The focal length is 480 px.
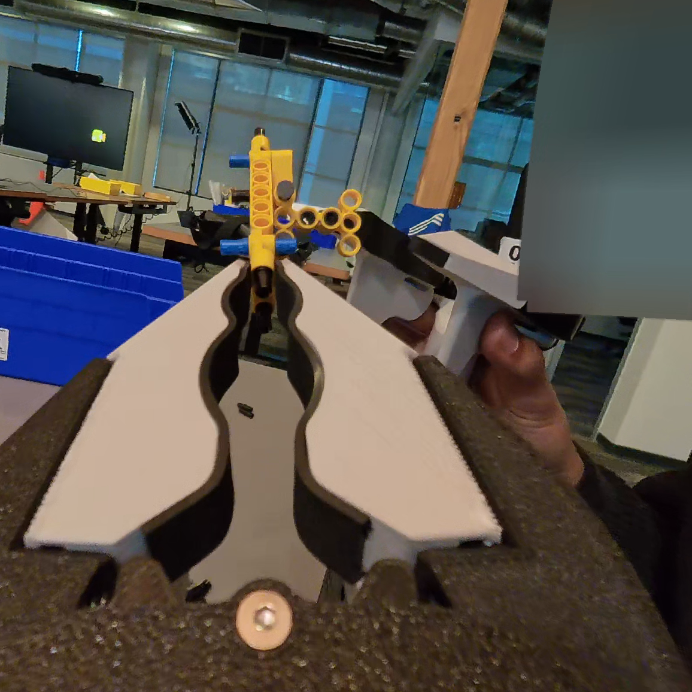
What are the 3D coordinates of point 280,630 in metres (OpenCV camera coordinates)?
(-0.008, 0.030, 0.054)

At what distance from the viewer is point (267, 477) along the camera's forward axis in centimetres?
36.9

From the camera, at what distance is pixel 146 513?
6.5 cm

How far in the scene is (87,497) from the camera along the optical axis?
65 millimetres

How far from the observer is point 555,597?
0.215 ft

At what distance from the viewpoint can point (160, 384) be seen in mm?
84

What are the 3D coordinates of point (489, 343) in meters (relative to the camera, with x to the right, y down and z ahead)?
(0.059, -0.002, 0.225)

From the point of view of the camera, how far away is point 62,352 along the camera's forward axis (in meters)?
0.388

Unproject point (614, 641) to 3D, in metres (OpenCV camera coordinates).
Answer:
(0.028, 0.032, 0.062)

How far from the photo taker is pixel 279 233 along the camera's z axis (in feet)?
0.514

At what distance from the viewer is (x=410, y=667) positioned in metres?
0.052

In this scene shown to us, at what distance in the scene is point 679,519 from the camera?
1.141ft
